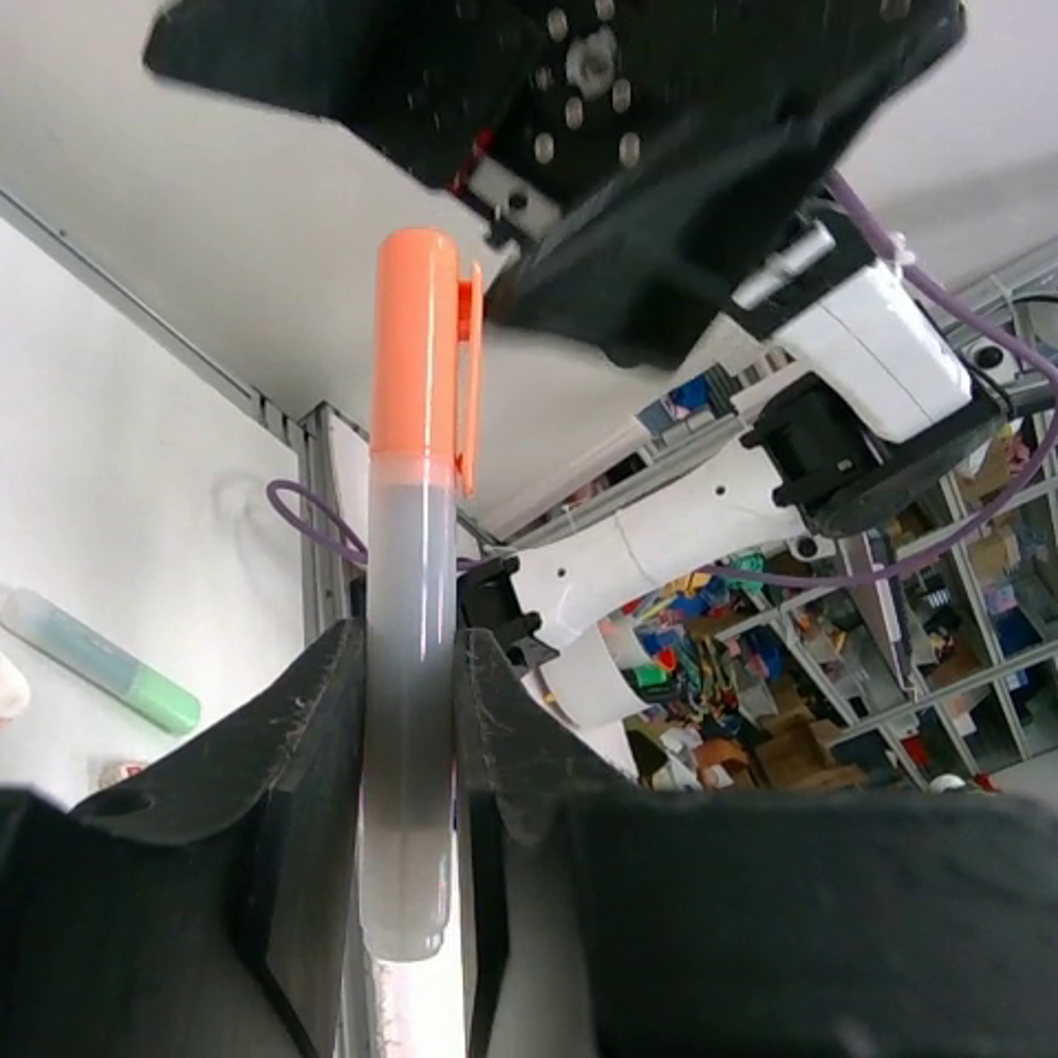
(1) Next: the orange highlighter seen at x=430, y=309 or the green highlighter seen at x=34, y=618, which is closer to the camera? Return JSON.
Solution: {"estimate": "orange highlighter"}
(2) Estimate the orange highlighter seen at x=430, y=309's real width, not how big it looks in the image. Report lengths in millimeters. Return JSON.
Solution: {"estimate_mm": 13}
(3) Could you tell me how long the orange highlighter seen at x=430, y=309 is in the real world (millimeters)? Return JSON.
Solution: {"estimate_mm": 114}
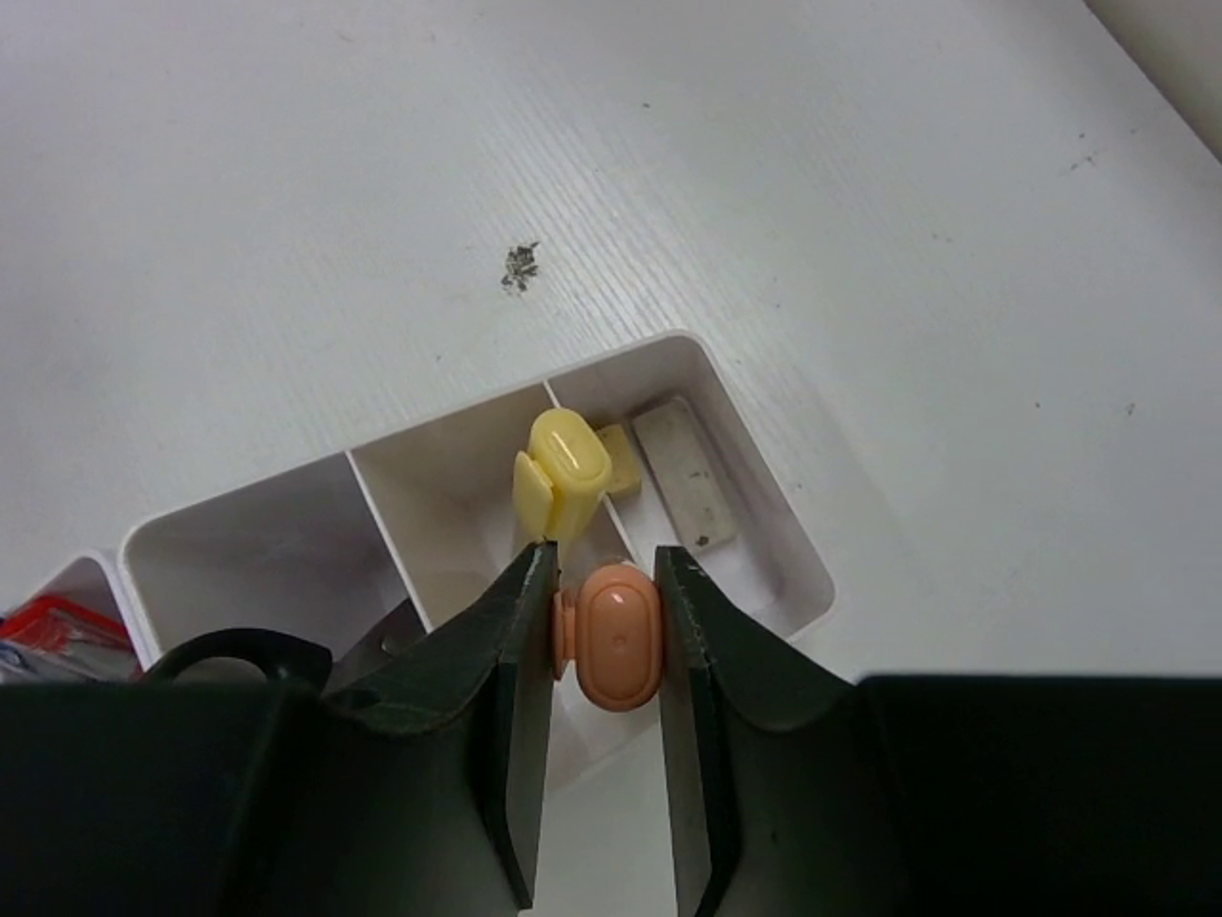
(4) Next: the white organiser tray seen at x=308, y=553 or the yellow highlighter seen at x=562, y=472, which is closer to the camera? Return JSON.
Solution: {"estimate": "yellow highlighter"}
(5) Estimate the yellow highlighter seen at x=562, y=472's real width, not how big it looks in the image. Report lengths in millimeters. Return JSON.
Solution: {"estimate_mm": 23}
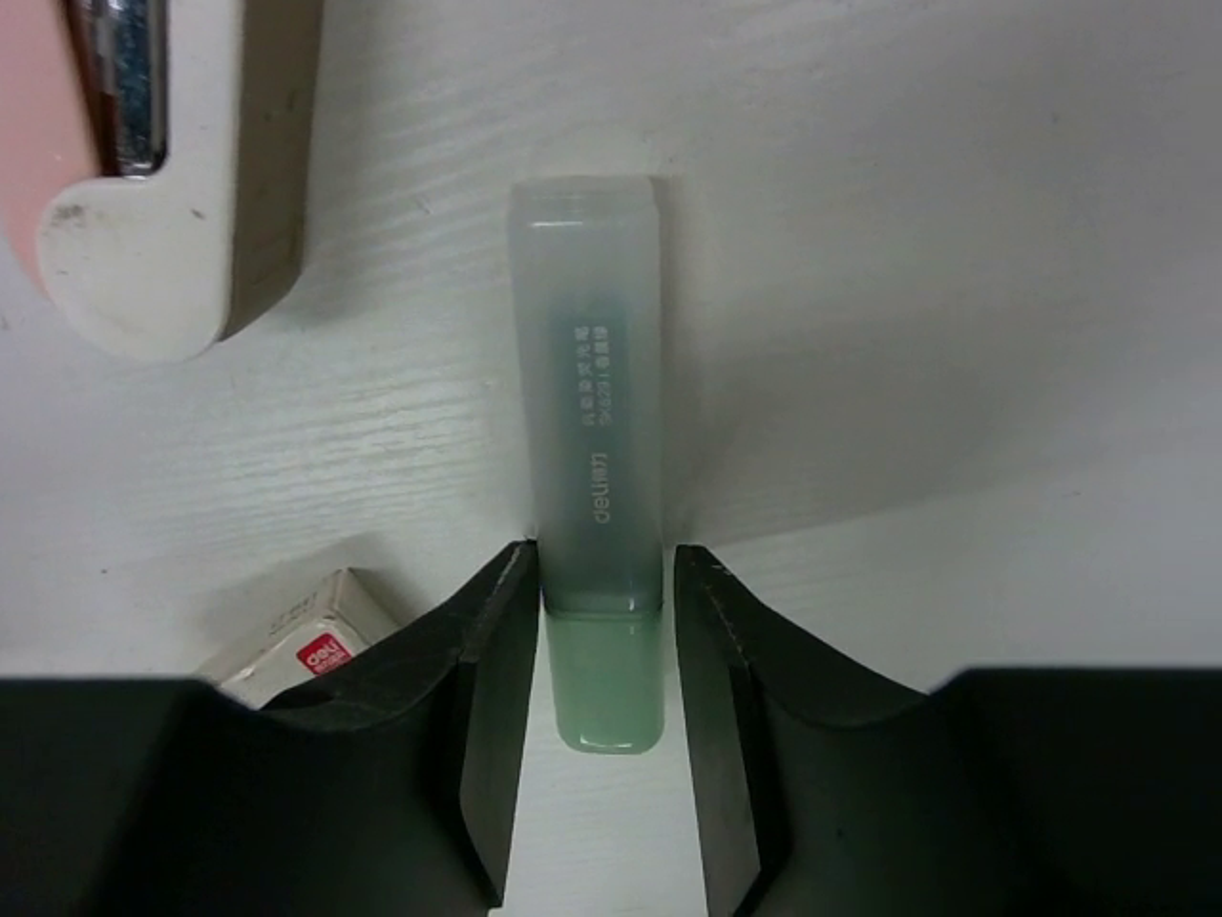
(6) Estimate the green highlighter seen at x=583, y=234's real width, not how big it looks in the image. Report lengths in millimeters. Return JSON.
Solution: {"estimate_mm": 22}
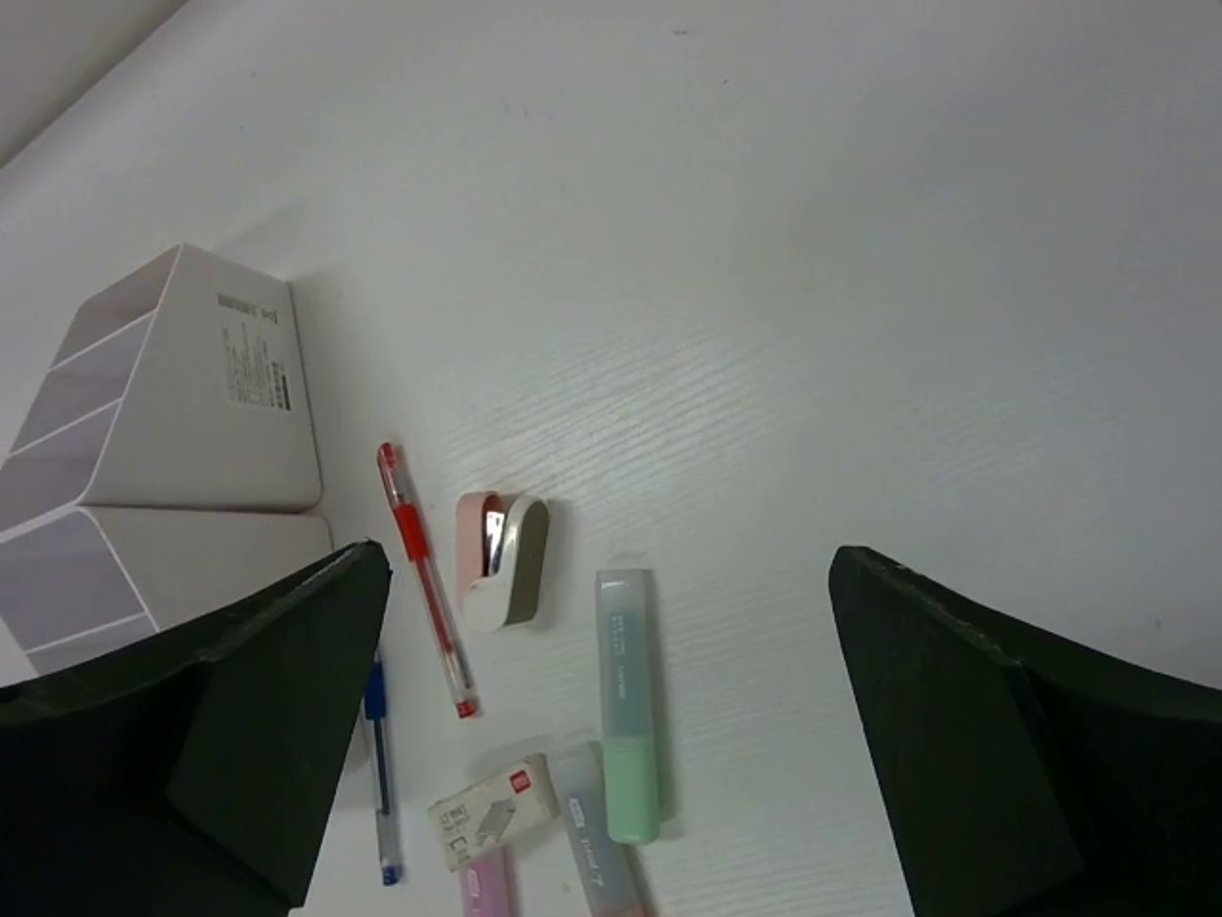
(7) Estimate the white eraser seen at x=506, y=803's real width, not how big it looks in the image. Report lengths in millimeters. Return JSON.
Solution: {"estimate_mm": 27}
